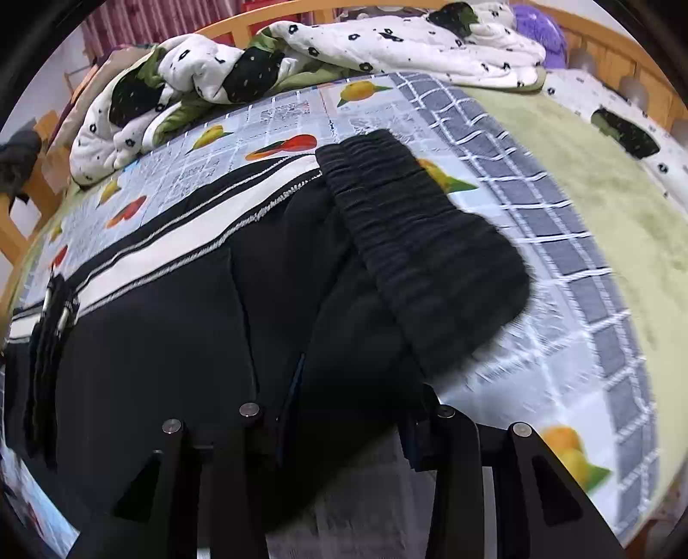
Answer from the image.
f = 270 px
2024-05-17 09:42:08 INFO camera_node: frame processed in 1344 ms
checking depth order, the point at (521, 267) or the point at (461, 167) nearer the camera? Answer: point at (521, 267)
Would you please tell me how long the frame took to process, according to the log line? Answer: 1344 ms
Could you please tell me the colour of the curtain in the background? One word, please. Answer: Pink
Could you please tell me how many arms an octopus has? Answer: Eight arms
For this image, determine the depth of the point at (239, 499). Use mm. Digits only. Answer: 41
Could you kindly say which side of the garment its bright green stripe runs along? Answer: The stripe is white, not green.
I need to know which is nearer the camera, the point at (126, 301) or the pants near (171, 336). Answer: pants near (171, 336)
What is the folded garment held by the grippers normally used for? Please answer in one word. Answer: Wearing
